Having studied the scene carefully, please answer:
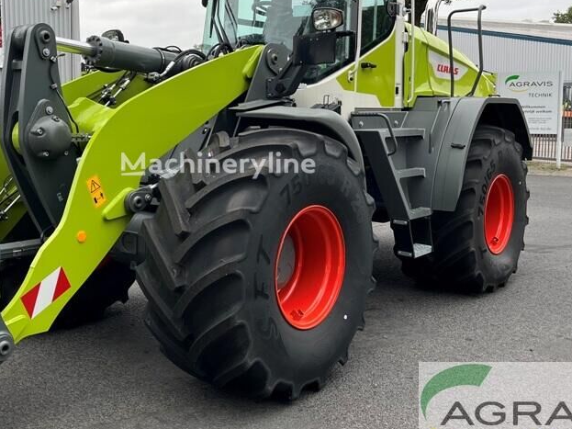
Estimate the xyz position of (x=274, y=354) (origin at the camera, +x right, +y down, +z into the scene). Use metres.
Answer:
(-0.06, 0.66, 3.50)

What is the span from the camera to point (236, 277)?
325 centimetres

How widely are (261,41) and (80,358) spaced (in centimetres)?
232

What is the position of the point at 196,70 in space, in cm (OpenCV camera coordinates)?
(-47, -76, 377)

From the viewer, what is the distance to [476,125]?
5668mm

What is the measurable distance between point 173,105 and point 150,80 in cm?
66

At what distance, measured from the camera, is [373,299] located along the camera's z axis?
5.80 meters

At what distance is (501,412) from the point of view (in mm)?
3741

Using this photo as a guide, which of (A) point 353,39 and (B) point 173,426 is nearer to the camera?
(B) point 173,426

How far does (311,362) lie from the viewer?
12.3ft

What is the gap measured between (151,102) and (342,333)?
1582mm

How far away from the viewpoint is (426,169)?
540cm

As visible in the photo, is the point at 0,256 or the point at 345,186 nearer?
the point at 0,256

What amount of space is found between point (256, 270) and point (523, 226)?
382cm

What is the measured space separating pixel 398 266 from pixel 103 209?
4.06 m

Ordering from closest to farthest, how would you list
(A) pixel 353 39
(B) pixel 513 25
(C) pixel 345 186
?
(C) pixel 345 186 → (A) pixel 353 39 → (B) pixel 513 25

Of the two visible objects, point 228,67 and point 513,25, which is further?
point 513,25

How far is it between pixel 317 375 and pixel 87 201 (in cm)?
147

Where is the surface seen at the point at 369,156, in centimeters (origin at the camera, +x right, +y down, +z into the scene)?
(53, -37, 471)

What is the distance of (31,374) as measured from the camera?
13.2 feet

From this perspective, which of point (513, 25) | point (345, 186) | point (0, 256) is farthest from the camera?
point (513, 25)

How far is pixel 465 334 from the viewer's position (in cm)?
494

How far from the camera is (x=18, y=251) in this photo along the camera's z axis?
3557mm
